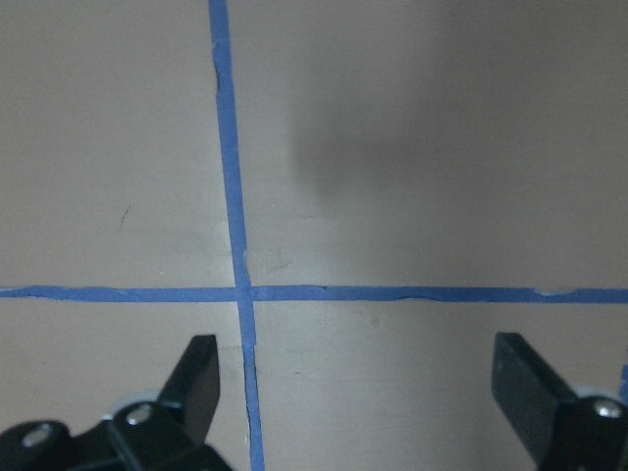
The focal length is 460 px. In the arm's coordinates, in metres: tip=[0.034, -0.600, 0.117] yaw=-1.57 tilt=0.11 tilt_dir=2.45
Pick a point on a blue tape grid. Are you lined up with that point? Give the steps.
Blue tape grid: at (245, 294)
Where the gripper would land: (359, 241)
Gap right in the image: about -0.071 m
Gap up in the image: about -0.035 m
Image right, in the arm's axes = (cos(yaw), sin(yaw)) = (cos(-1.57), sin(-1.57)) = (0.001, -1.000)
Image up, in the arm's axes = (-sin(yaw), cos(yaw)) = (1.000, 0.001)
Move = gap right * image right + gap up * image up = -0.071 * (0.001, -1.000) + (-0.035) * (1.000, 0.001) = (-0.035, 0.071) m
New position = tip + move = (0.034, -0.600) + (-0.035, 0.071) = (-0.001, -0.529) m
Distance to move = sqrt((-0.035)^2 + 0.071^2) = 0.079 m
Lined up (within 0.02 m)? 0.079 >= 0.02, so no
